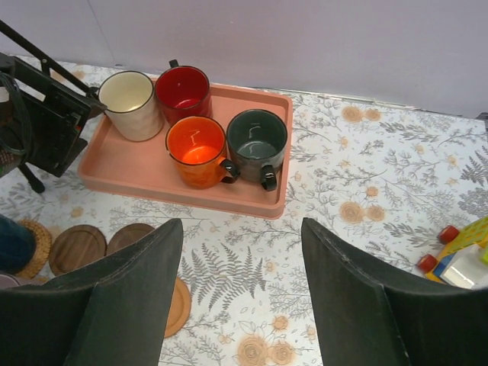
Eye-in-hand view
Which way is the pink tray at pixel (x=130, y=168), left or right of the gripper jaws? left
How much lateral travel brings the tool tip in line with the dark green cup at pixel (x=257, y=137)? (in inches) right by 0.8
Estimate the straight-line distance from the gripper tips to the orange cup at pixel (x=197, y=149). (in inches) 15.3
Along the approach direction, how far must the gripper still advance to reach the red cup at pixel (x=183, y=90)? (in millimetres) 384
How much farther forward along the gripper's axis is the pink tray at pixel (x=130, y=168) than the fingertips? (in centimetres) 27.5
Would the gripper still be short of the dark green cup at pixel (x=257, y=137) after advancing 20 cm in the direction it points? yes
